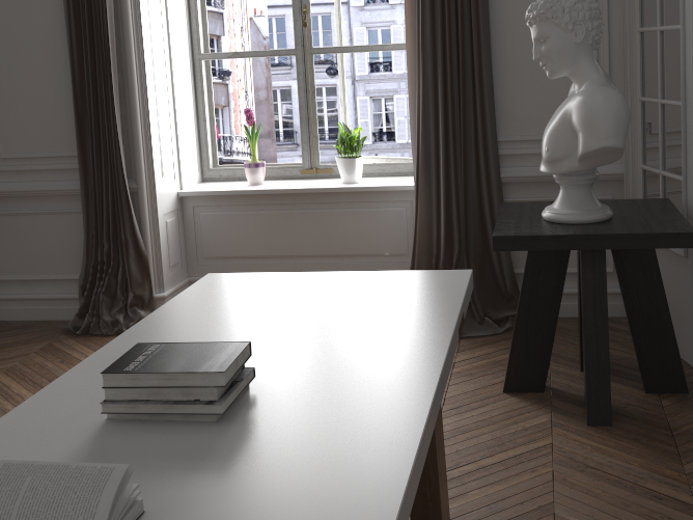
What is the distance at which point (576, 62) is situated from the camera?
11.5 ft

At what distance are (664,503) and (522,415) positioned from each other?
83 centimetres

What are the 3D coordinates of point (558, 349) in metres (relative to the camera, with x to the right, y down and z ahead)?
(1.02, 0.43, 4.43)

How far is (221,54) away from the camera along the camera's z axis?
568 cm

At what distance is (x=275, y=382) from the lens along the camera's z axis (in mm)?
2098

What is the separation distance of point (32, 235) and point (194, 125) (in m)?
1.15

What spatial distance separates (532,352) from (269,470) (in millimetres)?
2392

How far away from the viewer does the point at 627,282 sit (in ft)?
12.2

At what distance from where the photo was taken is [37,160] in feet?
17.6

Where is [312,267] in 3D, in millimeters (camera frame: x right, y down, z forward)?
(-199, 39, 5551)

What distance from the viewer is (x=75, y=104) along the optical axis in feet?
16.8

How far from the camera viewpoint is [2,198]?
5479 millimetres

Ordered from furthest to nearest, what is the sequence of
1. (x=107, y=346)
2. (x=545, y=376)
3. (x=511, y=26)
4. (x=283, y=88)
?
(x=283, y=88) → (x=511, y=26) → (x=545, y=376) → (x=107, y=346)

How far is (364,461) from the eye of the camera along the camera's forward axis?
168 cm

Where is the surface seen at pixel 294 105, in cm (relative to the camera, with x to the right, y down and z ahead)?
(-49, -145, 855)

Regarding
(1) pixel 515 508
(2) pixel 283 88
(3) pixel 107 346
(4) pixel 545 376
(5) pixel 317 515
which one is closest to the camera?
(5) pixel 317 515

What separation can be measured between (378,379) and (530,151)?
9.72 feet

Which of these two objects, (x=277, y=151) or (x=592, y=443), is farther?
(x=277, y=151)

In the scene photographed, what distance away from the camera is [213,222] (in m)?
5.61

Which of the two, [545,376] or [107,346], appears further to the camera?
[545,376]

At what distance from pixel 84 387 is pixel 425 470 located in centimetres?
102

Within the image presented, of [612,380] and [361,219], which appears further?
[361,219]

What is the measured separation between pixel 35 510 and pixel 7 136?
4314mm
